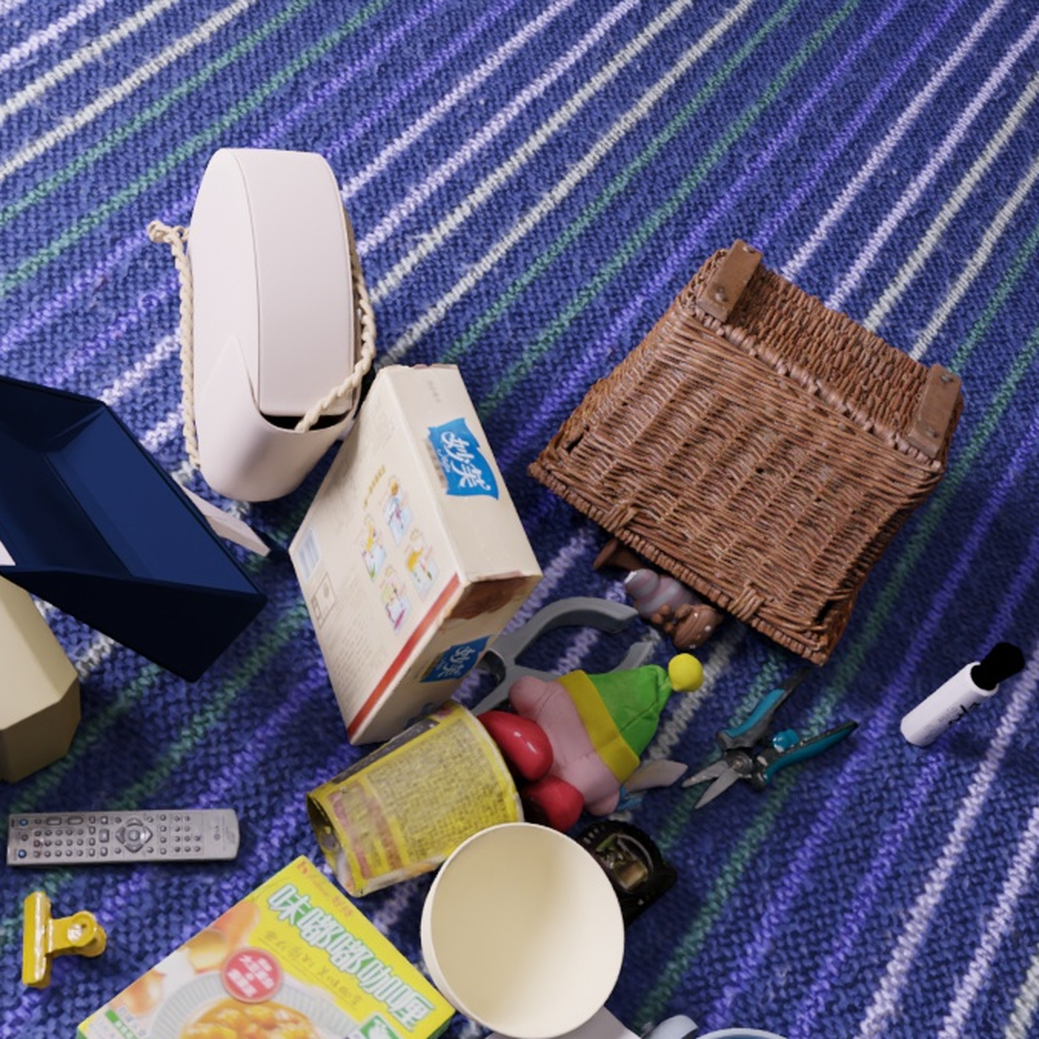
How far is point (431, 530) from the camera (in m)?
0.85
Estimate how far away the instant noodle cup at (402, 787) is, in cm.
85.5
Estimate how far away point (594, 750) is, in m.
0.85
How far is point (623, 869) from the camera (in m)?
0.87
